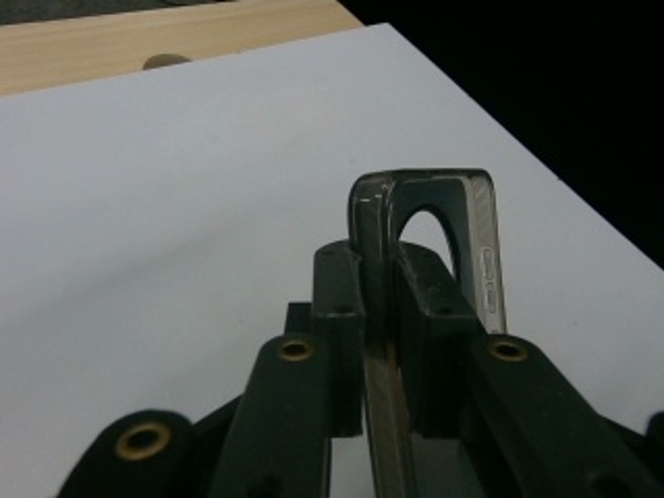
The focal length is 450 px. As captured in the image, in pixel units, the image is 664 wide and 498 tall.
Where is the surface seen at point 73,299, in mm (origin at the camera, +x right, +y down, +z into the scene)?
(-130, 26, 226)

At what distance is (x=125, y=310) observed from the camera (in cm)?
23.1

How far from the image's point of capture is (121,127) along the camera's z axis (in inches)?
11.70

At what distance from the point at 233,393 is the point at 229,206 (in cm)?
12.0

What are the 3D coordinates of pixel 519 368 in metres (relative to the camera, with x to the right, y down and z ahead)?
(0.028, 0.018, 0.066)

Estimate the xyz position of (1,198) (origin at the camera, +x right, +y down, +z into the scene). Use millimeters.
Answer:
(-180, -28, 243)

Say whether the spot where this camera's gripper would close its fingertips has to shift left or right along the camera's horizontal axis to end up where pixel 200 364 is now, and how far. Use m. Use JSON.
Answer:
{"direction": "left", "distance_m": 0.078}

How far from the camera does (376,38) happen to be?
46.8 centimetres

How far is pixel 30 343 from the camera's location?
0.683ft

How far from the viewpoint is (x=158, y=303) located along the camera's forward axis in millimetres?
239

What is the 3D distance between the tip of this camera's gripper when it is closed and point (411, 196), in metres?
0.022

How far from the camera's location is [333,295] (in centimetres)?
8.5

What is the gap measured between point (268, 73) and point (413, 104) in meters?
0.138

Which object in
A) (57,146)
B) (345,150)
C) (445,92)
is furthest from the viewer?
(445,92)

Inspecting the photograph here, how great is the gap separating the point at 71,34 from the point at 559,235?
0.436 metres

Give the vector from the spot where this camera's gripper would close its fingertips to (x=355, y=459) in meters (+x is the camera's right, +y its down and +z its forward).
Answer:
(0.001, 0.100, 0.114)

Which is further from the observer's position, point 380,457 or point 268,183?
point 268,183

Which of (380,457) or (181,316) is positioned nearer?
(380,457)

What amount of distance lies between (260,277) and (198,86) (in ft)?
0.561

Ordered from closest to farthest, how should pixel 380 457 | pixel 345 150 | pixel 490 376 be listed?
pixel 490 376 → pixel 380 457 → pixel 345 150

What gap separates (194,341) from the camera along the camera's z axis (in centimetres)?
23.4

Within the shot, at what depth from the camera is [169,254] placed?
258 millimetres

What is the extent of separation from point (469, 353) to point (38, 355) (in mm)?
210

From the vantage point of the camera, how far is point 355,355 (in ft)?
0.262

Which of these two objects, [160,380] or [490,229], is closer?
[490,229]

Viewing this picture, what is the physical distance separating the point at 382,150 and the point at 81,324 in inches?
9.97

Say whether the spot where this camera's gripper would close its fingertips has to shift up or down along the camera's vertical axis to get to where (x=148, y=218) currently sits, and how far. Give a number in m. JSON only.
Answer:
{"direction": "up", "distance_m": 0.024}
